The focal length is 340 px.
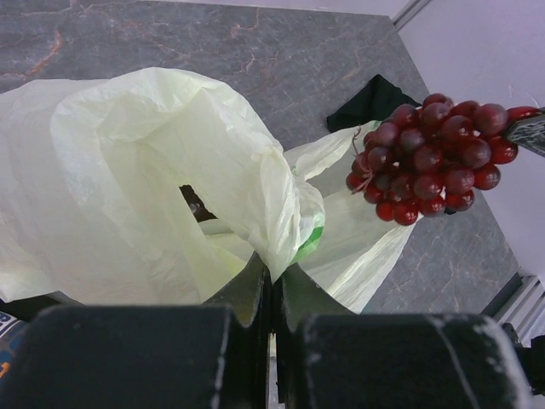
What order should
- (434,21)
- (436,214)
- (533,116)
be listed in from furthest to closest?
(434,21) > (436,214) > (533,116)

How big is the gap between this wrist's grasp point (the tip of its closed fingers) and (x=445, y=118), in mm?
173

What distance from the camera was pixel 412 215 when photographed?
0.856 ft

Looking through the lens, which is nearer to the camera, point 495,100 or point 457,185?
point 457,185

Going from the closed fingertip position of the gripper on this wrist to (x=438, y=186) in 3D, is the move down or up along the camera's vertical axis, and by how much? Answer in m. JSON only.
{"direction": "up", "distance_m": 0.033}

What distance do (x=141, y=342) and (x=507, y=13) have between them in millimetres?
929

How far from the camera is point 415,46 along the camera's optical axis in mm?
855

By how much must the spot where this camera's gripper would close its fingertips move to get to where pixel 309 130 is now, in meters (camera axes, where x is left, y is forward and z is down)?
(-0.057, 0.425, -0.148)

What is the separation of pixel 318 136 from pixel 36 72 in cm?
40.6

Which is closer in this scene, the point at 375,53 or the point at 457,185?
the point at 457,185

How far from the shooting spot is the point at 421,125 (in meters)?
0.254

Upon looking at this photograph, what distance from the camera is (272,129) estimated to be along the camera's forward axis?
20.98 inches

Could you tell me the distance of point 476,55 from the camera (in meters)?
0.757

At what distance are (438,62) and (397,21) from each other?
156 mm

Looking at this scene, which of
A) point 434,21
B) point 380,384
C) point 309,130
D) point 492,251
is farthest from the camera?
point 434,21

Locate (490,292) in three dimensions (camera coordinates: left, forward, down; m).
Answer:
(-0.443, 0.688, 0.181)

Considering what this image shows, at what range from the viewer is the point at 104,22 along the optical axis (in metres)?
0.447

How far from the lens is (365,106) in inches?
25.56

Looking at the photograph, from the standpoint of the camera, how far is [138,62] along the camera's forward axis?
45.4 cm

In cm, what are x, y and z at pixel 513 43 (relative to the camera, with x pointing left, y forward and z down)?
(-50.0, 70.0, -34.5)

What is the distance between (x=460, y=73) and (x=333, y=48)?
13.41 inches

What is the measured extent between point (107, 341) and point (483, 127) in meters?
0.254

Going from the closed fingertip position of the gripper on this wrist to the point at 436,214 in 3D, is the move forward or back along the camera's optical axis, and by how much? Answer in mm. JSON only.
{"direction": "forward", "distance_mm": 102}

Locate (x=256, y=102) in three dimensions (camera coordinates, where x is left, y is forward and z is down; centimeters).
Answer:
(3.3, 53.6, -16.6)

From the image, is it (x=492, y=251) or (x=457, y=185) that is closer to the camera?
(x=457, y=185)

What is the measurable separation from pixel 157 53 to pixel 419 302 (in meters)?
0.578

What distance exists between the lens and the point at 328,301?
0.275 ft
